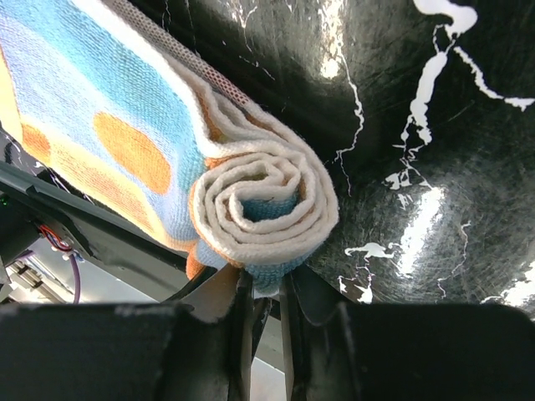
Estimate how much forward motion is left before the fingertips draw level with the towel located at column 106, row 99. It's 3.5 centimetres.
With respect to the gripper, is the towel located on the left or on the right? Easy: left.
